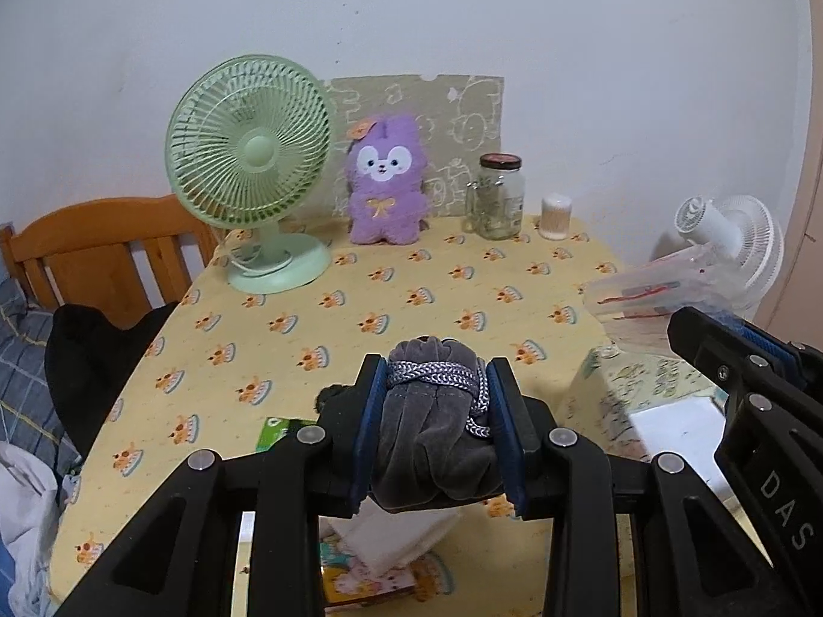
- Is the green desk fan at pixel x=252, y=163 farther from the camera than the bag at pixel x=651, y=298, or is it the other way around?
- The green desk fan is more distant.
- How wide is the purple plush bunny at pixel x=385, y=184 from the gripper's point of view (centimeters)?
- I'd put it at 12.5 cm.
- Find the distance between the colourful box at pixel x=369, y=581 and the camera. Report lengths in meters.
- Around 0.166 m.
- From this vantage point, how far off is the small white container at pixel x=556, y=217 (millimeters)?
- The depth is 621 mm.
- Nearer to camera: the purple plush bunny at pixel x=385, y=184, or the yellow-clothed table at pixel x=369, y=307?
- The yellow-clothed table is nearer.
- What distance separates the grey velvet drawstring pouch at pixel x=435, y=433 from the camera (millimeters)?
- Its depth is about 97 mm.
